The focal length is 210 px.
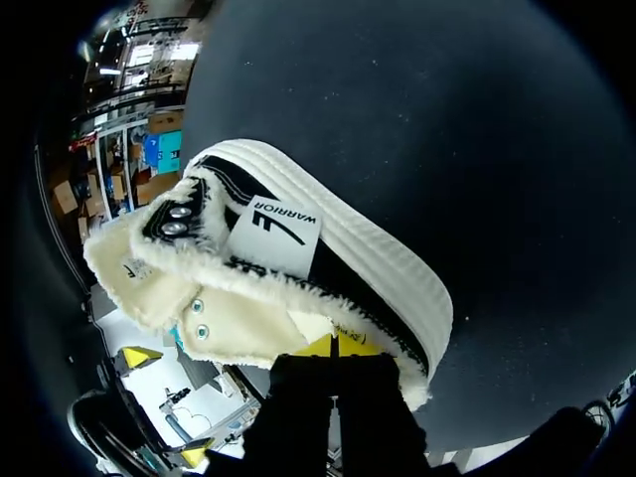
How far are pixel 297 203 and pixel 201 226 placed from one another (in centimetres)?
4.7

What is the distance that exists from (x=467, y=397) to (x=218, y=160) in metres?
0.25

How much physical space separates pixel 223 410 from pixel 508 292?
2.94 meters

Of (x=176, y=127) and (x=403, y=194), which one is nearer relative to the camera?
(x=403, y=194)

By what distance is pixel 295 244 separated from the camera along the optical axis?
0.08 meters

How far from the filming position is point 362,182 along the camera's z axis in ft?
0.34

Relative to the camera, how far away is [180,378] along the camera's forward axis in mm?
1877

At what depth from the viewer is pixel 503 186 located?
6.1 cm

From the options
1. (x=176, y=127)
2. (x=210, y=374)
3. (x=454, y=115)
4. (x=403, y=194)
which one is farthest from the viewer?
(x=210, y=374)

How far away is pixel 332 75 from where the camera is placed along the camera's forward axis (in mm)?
88

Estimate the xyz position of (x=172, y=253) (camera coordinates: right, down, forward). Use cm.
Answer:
(-5.3, 0.0, 5.5)

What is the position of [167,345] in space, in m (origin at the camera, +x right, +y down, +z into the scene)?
(-2.374, 1.332, 2.106)

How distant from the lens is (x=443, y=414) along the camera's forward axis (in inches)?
4.52

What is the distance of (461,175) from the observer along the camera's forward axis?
7.2 centimetres

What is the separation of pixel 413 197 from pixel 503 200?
4.3 centimetres

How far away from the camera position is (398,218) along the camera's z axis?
99 mm

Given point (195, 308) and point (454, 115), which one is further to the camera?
point (195, 308)

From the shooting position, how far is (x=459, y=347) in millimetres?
95

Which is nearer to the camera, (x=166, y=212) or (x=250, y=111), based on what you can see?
(x=166, y=212)

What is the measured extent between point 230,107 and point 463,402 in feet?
1.10

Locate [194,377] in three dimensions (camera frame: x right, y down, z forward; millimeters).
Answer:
(-1764, 1593, 1903)

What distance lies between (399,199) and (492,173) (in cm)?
4.7

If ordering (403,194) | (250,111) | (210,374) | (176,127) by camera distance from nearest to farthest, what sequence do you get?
(403,194) → (250,111) → (176,127) → (210,374)
